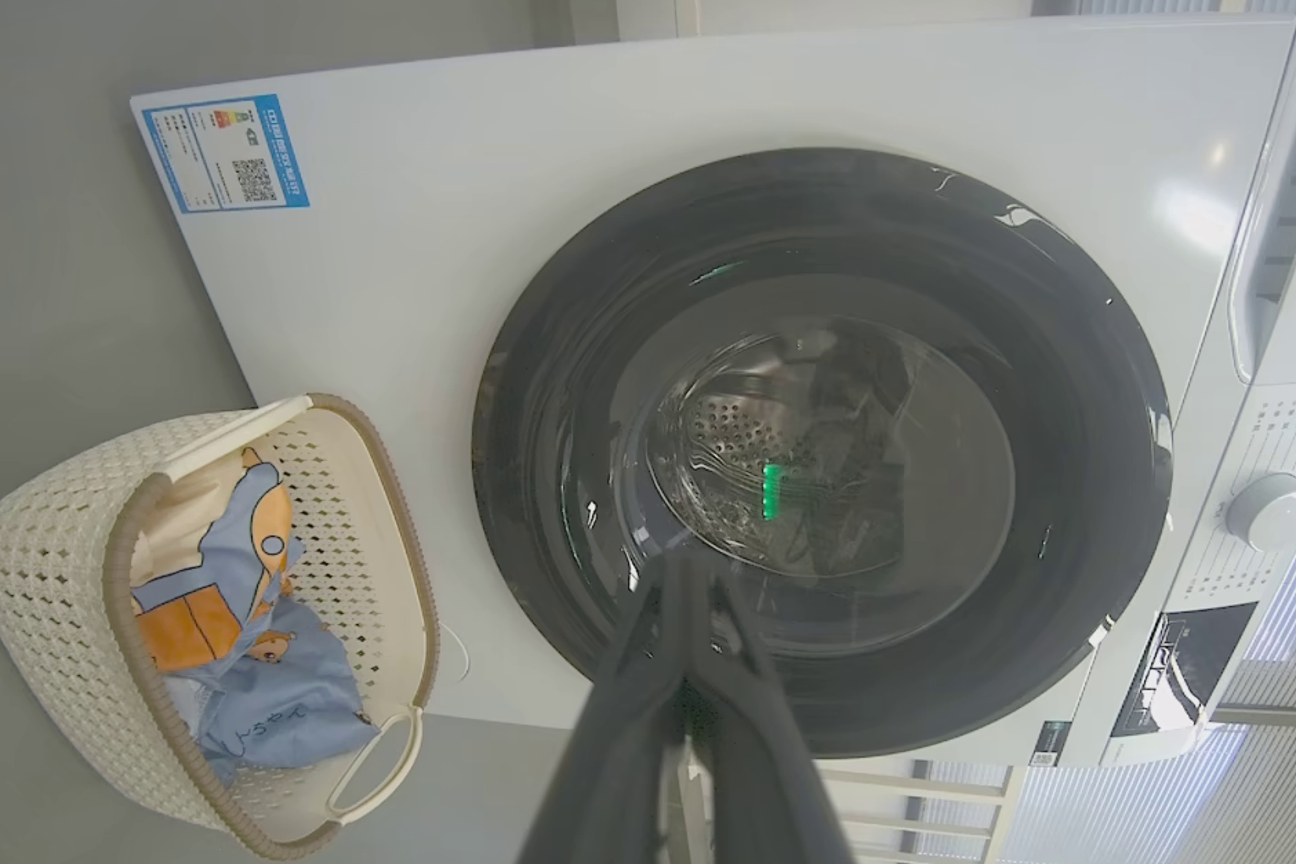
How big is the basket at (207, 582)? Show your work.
Real size ≈ 29.4 cm
Opposite edges: (143, 430), (319, 847)
Size in the image = sqrt((319 - 143)^2 + (847 - 430)^2) = 453 px
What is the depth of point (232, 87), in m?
0.419
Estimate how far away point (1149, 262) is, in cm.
39.2
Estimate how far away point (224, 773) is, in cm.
46.1
